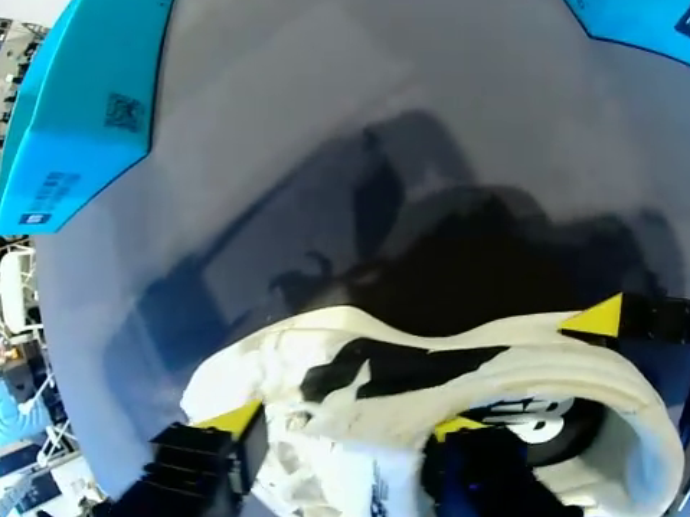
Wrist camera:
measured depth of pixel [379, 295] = 186 mm
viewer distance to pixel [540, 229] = 153 mm
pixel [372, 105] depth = 183 mm
